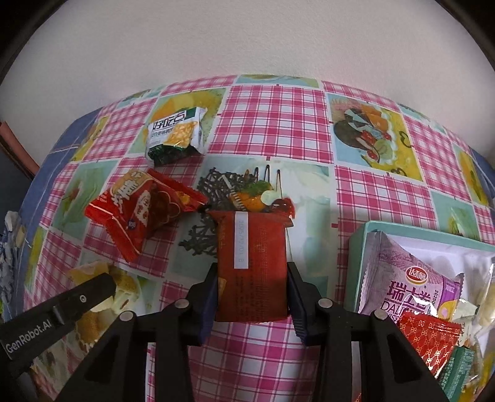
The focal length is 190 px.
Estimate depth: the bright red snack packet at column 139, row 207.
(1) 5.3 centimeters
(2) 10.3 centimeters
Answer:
2
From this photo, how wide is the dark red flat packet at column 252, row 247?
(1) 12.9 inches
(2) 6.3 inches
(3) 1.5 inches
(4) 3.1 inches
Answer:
3
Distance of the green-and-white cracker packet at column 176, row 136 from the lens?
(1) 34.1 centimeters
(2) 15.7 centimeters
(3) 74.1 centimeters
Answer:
2
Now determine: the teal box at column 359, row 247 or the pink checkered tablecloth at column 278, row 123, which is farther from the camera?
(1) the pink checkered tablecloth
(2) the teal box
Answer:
1
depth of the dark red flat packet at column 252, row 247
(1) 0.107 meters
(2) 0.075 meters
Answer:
1
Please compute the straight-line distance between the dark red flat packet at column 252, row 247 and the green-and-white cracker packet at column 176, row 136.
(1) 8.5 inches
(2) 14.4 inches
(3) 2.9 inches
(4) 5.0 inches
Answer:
4
